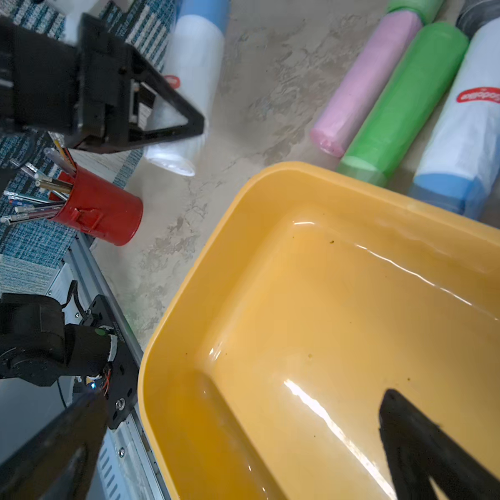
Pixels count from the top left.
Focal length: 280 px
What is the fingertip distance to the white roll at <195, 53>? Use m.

around 0.257 m

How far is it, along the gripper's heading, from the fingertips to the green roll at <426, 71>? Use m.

around 0.204 m

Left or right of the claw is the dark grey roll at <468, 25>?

right

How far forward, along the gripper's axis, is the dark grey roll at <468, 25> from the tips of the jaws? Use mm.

around 223 mm

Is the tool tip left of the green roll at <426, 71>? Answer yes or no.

yes

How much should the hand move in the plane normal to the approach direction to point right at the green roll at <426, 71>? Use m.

0.149 m to the right and 0.106 m up

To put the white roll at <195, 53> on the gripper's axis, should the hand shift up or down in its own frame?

up

